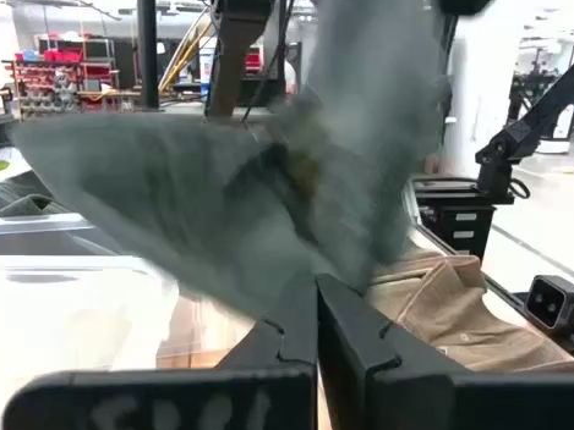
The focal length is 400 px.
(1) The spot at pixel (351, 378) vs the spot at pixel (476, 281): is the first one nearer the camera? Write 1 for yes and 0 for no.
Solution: 1
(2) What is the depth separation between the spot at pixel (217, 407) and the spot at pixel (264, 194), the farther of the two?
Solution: 9.7 cm.
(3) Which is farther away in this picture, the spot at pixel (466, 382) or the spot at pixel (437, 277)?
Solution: The spot at pixel (437, 277).
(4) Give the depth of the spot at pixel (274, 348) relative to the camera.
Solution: 6.4 cm.
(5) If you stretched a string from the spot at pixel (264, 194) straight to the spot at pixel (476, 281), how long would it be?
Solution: 38.2 cm.
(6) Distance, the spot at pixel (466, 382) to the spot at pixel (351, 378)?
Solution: 3.5 cm.
